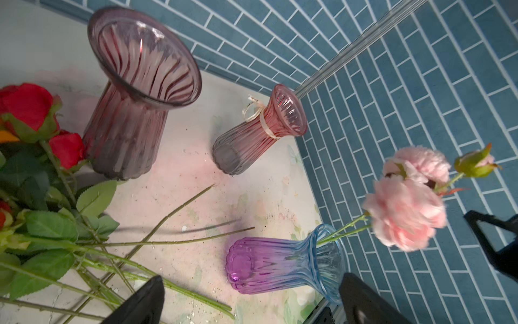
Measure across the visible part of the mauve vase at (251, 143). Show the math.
Actual size ≈ 23.0 cm
Opposite edges: (222, 170), (299, 101)
Size in pixels = √((299 - 222)² + (170 - 101)²) = 103 px
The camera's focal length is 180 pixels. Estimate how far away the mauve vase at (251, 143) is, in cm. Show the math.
Depth = focal length × actual size / size in pixels = 180 × 23.0 / 103 = 40.2 cm
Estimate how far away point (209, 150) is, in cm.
46.0
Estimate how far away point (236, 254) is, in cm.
37.0
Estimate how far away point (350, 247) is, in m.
0.721
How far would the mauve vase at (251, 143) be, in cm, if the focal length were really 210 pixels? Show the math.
Depth = focal length × actual size / size in pixels = 210 × 23.0 / 103 = 46.9 cm
